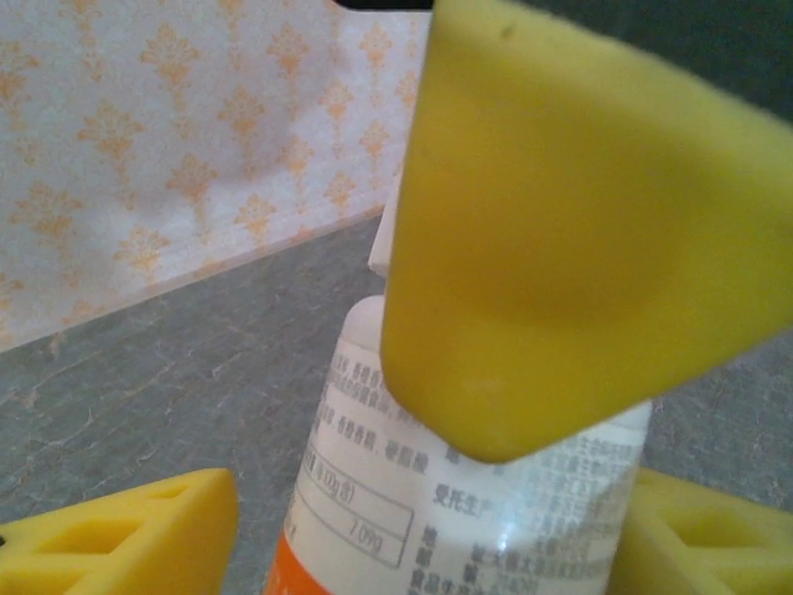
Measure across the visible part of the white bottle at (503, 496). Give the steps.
Physical size ≈ 3.8 cm
Edges: (309, 441), (620, 529)
Apparent size = √((620 − 309)² + (529 − 441)²) = 323 px
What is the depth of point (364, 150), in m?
0.716
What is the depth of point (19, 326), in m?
0.464
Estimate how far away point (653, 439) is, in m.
0.365
